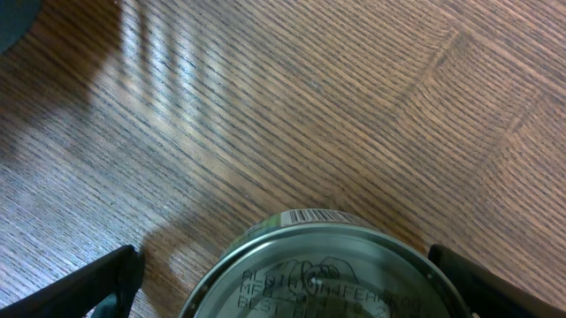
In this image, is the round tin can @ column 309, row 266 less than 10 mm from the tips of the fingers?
No.
